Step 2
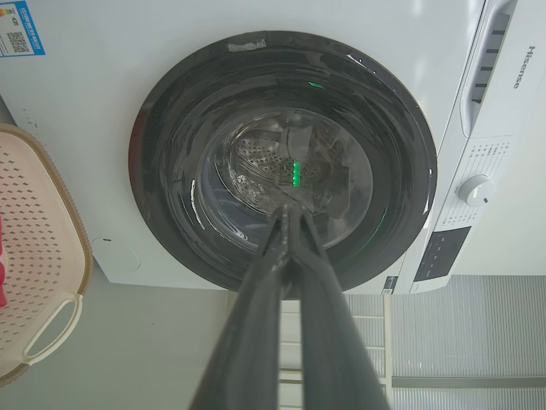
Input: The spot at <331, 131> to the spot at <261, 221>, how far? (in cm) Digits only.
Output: 24.7
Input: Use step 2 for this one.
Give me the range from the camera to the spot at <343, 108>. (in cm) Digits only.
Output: 38.9
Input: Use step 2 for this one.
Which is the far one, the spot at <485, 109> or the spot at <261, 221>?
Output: spot at <261, 221>
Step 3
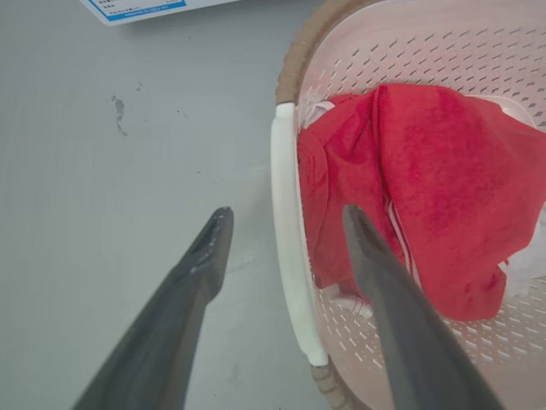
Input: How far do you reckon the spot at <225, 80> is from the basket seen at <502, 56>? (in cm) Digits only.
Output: 26.6
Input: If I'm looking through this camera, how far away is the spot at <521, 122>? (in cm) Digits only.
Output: 24.3
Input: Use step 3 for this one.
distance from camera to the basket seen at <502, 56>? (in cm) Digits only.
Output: 21.8
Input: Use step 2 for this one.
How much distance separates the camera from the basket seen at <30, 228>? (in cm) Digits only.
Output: 49.6
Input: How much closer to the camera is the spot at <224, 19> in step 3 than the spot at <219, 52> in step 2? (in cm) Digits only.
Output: 5.7
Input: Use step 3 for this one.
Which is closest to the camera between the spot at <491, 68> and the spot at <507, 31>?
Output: spot at <507, 31>
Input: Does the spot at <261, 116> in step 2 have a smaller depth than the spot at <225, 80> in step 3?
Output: no
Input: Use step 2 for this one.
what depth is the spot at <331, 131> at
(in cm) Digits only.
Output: 43.5
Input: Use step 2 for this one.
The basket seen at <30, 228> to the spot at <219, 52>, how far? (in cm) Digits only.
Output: 44.2
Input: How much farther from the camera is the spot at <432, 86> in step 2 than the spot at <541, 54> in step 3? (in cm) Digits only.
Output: 15.8
